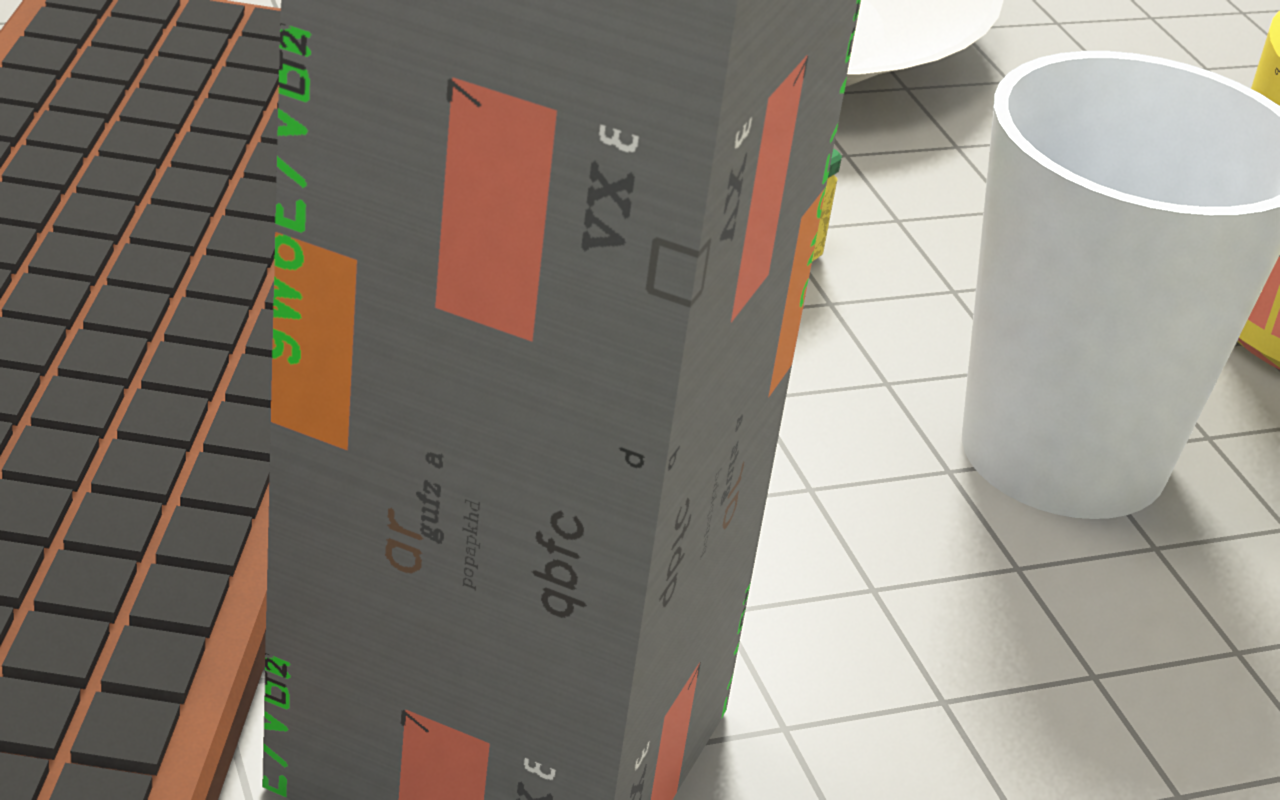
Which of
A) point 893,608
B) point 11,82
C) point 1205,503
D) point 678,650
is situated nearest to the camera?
point 678,650

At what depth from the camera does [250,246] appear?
550 mm

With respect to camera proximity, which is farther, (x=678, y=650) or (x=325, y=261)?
(x=678, y=650)

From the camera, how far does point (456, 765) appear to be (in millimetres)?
403

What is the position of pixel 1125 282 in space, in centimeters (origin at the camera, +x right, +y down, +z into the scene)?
(10.4, -2.5, 48.1)

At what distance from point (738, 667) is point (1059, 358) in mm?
102

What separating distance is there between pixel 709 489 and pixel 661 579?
0.065 feet

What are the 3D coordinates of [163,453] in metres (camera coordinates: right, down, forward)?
(-0.102, 0.011, 0.481)

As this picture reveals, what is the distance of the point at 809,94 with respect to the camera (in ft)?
1.165

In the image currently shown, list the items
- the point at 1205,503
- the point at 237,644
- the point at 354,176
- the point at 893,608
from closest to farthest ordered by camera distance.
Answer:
the point at 354,176 < the point at 237,644 < the point at 893,608 < the point at 1205,503

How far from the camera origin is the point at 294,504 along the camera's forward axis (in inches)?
15.17

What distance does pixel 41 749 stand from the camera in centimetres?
40.9

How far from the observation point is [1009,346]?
1.671 ft

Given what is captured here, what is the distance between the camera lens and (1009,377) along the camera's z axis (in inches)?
20.22

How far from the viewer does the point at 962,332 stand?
1.928 feet

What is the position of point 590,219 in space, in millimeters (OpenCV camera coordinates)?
(-7, -27, 329)

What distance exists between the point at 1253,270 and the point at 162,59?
305mm

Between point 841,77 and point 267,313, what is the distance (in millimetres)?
201

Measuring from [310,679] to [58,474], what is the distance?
0.097 metres

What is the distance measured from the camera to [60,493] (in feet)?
1.531

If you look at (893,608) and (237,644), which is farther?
(893,608)

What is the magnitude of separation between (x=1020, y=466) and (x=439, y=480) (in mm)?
198
